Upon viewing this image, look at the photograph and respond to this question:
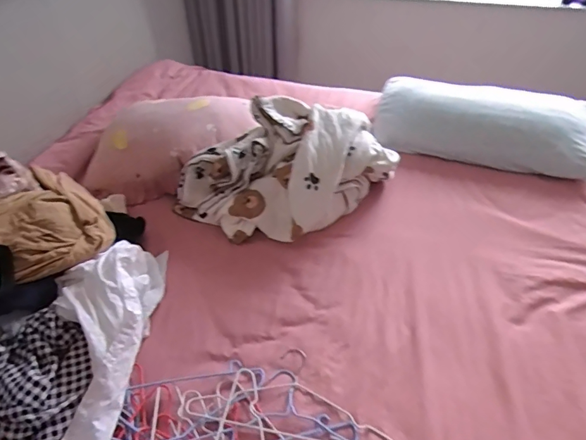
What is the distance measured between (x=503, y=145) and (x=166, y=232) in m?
1.08

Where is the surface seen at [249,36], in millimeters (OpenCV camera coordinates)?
(-247, -1033, 2426)

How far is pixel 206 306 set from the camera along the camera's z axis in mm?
1031

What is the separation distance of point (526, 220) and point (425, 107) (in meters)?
0.49

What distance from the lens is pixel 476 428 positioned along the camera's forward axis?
0.84 meters

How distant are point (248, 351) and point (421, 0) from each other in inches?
86.66

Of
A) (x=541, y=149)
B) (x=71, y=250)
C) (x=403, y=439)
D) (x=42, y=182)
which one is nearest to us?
(x=403, y=439)

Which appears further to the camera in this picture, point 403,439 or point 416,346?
point 416,346

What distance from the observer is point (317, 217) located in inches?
44.83

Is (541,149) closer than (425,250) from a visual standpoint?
No

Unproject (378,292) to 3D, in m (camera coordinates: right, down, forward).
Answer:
(0.207, 0.175, 1.063)

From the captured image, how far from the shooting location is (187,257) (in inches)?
45.71

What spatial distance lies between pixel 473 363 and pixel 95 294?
0.80 metres

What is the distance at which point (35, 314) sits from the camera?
0.87 metres

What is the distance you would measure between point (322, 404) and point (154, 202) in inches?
30.21

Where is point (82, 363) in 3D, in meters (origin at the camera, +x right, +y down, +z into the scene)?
(-0.415, 0.282, 0.832)

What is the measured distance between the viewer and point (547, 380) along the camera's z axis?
0.91m

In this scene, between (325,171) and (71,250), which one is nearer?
(71,250)

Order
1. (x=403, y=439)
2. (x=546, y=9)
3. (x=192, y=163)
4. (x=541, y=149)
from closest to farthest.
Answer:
(x=403, y=439) → (x=192, y=163) → (x=541, y=149) → (x=546, y=9)

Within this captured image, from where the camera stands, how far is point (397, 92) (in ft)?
5.00

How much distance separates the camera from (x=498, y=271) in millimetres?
1112

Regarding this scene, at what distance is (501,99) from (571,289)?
2.307 ft

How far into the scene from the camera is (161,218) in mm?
1264
